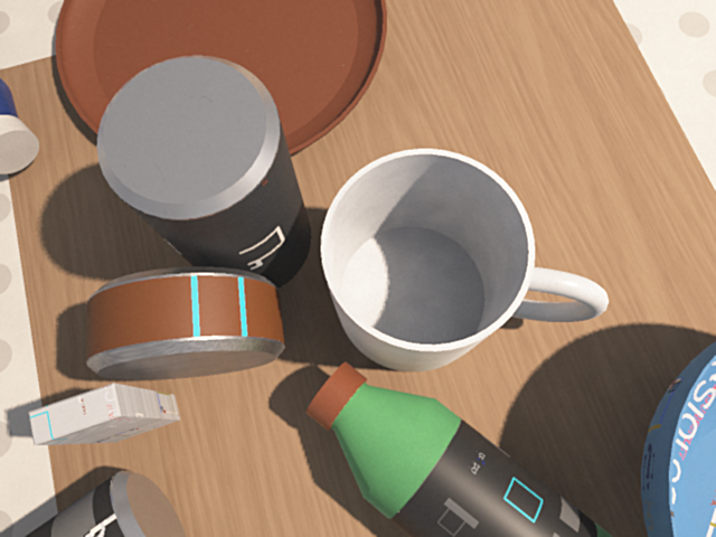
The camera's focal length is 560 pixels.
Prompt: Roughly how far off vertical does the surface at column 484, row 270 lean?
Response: 2°

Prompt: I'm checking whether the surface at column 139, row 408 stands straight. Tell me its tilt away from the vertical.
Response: 0°

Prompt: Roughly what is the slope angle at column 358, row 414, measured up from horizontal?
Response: 27°

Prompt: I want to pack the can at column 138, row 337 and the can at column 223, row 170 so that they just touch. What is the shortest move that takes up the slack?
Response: 0.4 cm

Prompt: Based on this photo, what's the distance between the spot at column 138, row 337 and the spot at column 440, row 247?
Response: 16.4 cm

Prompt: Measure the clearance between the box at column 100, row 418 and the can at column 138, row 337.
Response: 0.7 cm

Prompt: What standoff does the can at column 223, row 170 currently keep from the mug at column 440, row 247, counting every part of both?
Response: 1.9 cm

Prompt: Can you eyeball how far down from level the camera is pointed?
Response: 74°

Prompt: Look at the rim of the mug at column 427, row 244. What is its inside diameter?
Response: 7.9 cm

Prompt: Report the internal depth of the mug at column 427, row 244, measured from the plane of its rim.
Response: 8.3 cm

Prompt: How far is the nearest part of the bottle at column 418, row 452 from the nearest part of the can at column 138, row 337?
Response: 2.5 cm

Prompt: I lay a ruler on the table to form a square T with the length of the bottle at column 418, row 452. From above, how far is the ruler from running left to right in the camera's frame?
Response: 48°

